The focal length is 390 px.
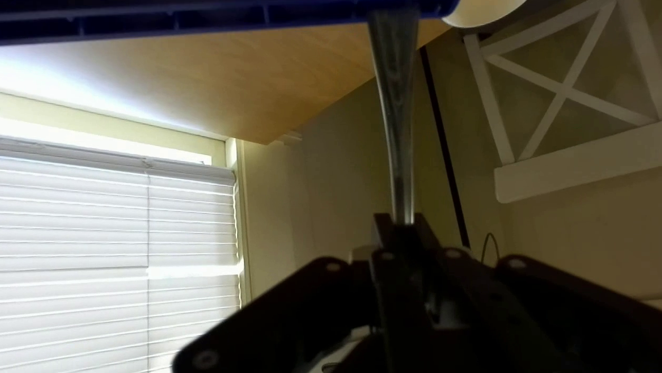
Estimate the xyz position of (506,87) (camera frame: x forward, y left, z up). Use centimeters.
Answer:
(102.3, -46.3, 26.1)

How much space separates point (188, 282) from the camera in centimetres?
72.5

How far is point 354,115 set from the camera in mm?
1154

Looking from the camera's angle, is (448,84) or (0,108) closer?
(0,108)

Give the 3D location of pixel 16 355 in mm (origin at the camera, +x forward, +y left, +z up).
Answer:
(531, 432, -232)

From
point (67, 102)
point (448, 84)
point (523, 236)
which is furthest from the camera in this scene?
point (448, 84)

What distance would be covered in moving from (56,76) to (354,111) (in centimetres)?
75.8

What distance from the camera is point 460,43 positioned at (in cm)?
115.5

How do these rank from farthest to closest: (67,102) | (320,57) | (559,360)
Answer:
(67,102), (320,57), (559,360)

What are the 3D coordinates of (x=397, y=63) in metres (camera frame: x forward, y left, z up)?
(0.134, -0.023, 0.042)

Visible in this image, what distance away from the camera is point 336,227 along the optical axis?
1000 millimetres

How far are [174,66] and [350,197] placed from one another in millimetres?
610

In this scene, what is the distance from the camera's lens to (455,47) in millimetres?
1165

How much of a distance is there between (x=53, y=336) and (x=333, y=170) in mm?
677

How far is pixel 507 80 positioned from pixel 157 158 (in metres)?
0.873

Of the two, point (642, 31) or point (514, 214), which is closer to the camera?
point (642, 31)

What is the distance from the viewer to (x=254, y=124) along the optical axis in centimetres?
75.5

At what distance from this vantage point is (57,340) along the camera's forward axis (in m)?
0.566

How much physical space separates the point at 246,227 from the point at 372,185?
0.458 m

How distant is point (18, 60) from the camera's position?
0.524m

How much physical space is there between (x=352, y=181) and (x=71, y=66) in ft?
2.302

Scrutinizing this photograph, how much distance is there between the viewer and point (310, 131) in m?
1.006
